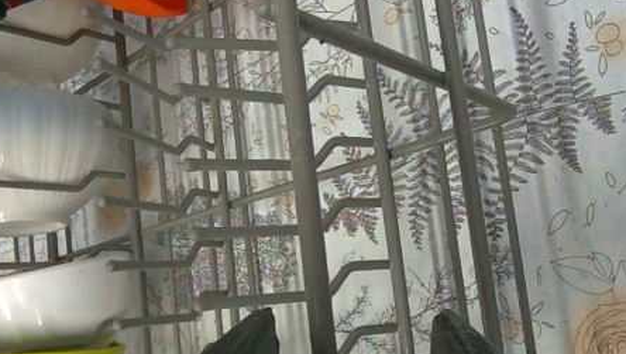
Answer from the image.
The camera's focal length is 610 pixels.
The z-distance from the camera to point (518, 143) is 10.2 inches.
Of point (474, 305) and point (71, 210), nearest the camera position is point (474, 305).
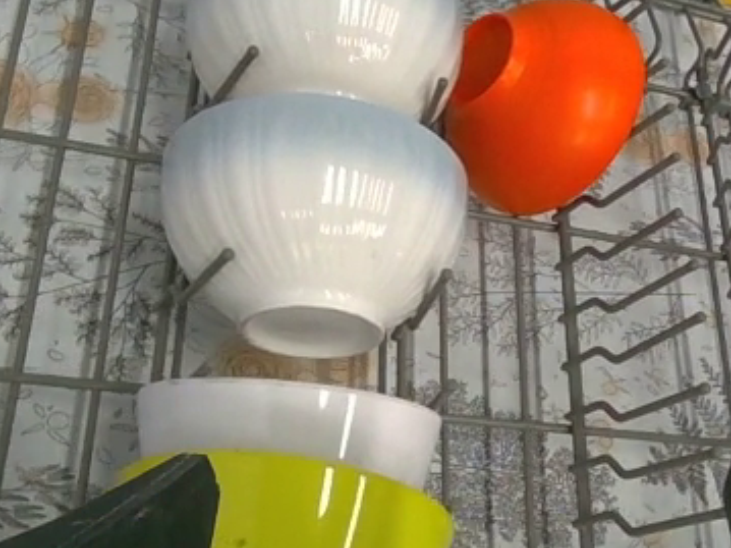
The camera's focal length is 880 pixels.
The z-distance from the camera to point (45, 294) is 16.0 inches.
Of point (351, 512) and point (62, 153), nearest the camera position is point (351, 512).
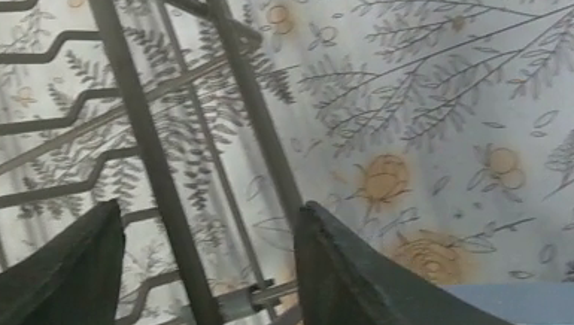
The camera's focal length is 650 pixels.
The z-distance from the camera to point (376, 120) is 10.6 inches.
Of point (154, 96) and point (528, 266), nearest the camera position is point (528, 266).
